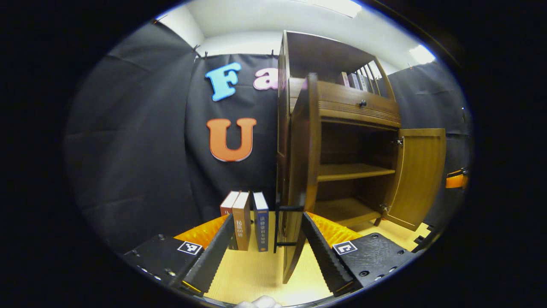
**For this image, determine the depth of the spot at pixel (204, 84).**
Roughly 0.778 m.

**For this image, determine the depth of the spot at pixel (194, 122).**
Roughly 0.781 m.

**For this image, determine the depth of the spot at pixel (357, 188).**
Roughly 0.819 m.

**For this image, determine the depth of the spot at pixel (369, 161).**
Roughly 0.700 m.

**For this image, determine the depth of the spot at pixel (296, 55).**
Roughly 0.625 m.

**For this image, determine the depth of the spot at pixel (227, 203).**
Roughly 0.429 m.

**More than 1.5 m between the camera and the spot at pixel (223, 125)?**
no

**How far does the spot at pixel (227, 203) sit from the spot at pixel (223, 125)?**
Close to 0.603 m.

